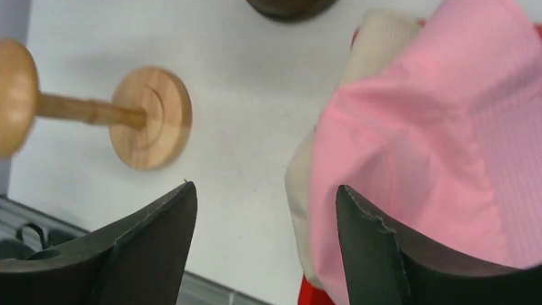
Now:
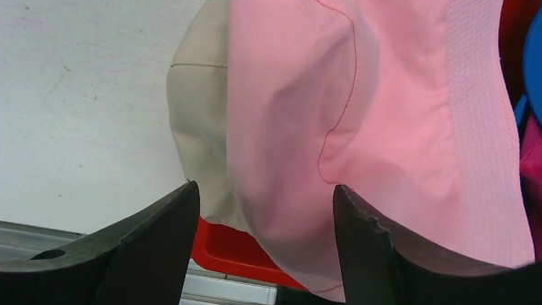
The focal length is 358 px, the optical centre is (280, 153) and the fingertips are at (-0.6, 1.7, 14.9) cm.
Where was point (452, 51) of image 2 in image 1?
[492, 162]
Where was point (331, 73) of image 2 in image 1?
[373, 177]
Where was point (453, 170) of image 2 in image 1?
[506, 259]
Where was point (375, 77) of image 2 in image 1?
[426, 181]
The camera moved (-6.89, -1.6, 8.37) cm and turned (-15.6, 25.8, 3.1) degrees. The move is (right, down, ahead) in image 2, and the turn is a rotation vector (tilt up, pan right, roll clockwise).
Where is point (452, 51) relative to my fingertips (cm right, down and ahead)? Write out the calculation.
In image 1: (492, 162)
Lens distortion: small
Corrected for the turn = (492, 162) rotated by (15.6, -25.8, -3.1) degrees = (311, 61)
Shift in x = 311 - 452 = -141 px
Pixels from centre = 311 - 280 = 31 px
Depth = (focal length · move right - pixels from centre · move ahead) / shift = (358 · (-6.89) - 31 · 8.37) / (-141) = (-2466.62 - 259.47) / (-141) = -2726.09 / (-141) = 19.3 cm
Right of the camera = (x - centre x) · depth / focal length = (452 - 280) · 19.3 / 358 = 9.3 cm
Down from the camera = (y - centre y) · depth / focal length = (51 - 153) · 19.3 / 358 = -5.5 cm
From the fingertips = (right, down, depth) - fingertips = (9.3, -5.5, 19.3) - (-0.6, 1.7, 14.9) = (9.9, -7.2, 4.4) cm
Is that point where the fingertips would close? no
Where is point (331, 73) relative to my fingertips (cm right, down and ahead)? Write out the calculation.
In image 1: (373, 177)
Lens distortion: small
Corrected for the turn = (373, 177) rotated by (15.6, -25.8, -3.1) degrees = (207, 76)
Shift in x = 207 - 331 = -124 px
Pixels from centre = 207 - 280 = -73 px
Depth = (focal length · move right - pixels from centre · move ahead) / shift = (358 · (-6.89) - (-73) · 8.37) / (-124) = (-2466.62 - (-611.01)) / (-124) = -1855.61 / (-124) = 15.0 cm
Right of the camera = (x - centre x) · depth / focal length = (331 - 280) · 15.0 / 358 = 2.1 cm
Down from the camera = (y - centre y) · depth / focal length = (73 - 153) · 15.0 / 358 = -3.4 cm
From the fingertips = (right, down, depth) - fingertips = (2.1, -3.4, 15.0) - (-0.6, 1.7, 14.9) = (2.7, -5.1, 0.1) cm
Is that point where the fingertips would close? no
